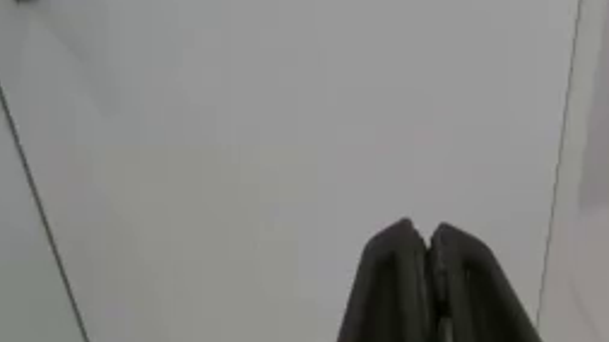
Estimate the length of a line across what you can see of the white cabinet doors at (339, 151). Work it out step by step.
True span ≈ 37.2 cm
Opposite edges: (27, 151), (557, 151)
Apparent span = 557 − 27 = 530 px
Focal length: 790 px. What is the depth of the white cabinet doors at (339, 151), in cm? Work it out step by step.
Distance = focal length × true span / apparent span = 790 × 37.2 / 530 = 55.4 cm
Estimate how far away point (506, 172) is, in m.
0.57
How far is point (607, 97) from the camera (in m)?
1.15
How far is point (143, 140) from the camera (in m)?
0.54
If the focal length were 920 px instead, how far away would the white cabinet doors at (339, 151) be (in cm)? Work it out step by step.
Distance = focal length × true span / apparent span = 920 × 37.2 / 530 = 64.6 cm
